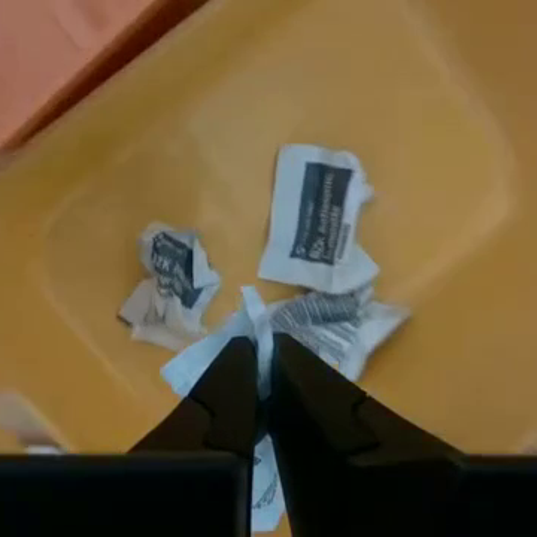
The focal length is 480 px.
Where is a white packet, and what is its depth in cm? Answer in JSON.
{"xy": [315, 258], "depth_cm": 18.0}
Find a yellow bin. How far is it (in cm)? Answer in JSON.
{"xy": [513, 136], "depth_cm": 17.7}
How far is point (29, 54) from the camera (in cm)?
16.2
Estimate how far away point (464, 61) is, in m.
0.174
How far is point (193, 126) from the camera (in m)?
0.173
